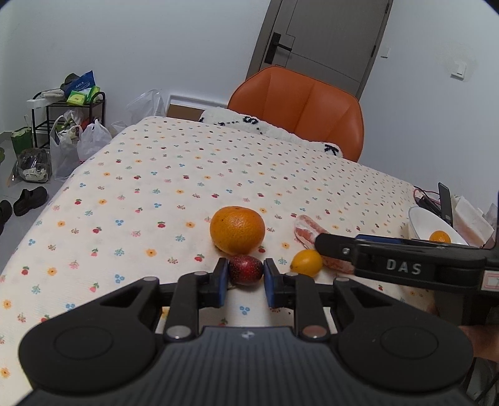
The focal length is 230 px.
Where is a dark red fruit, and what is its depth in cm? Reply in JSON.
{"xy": [245, 269], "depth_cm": 14.7}
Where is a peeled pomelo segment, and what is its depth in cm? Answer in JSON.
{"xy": [308, 229], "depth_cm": 21.7}
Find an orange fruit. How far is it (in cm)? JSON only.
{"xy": [439, 236], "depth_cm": 25.9}
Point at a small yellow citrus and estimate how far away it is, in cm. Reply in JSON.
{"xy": [307, 261], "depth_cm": 18.0}
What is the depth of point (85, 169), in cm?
21.4
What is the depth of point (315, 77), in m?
1.424
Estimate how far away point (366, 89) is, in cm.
144.1
